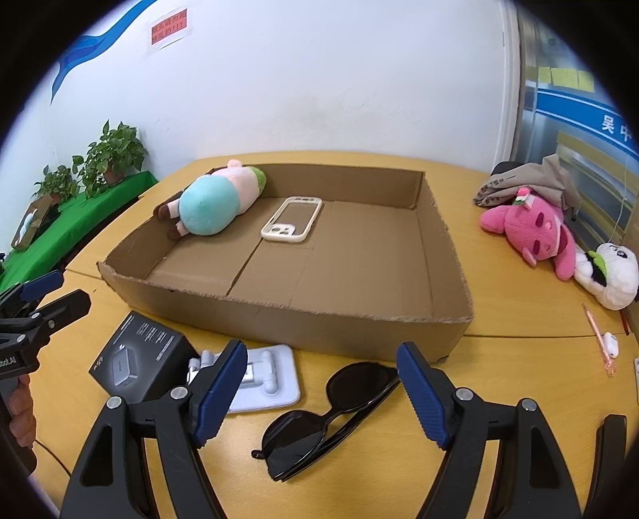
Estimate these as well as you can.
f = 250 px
The surface at (175, 115) and the surface at (280, 344): which one is nearer to the camera? Tell me briefly.
Answer:
The surface at (280, 344) is nearer the lens.
I'd like the distance from the camera to the surface at (124, 180). Tell me briefly.
Answer:
Close to 92.9 cm.
Okay, the surface at (190, 292) versus the surface at (443, 385): which one's closer to the camera? Tell me briefly.
Answer:
The surface at (443, 385) is closer to the camera.
Compute the depth of the surface at (143, 127) in camera coordinates. Tell me briefly.
Answer:
About 82.3 cm from the camera.
what depth is the surface at (282, 380) at
Tell me briefly.
Answer:
Depth: 20.1 cm.
Please compute the straight-line distance between the surface at (443, 385) and the surface at (280, 344). Tell me briefly.
Answer:
Best guess: 18.7 cm.
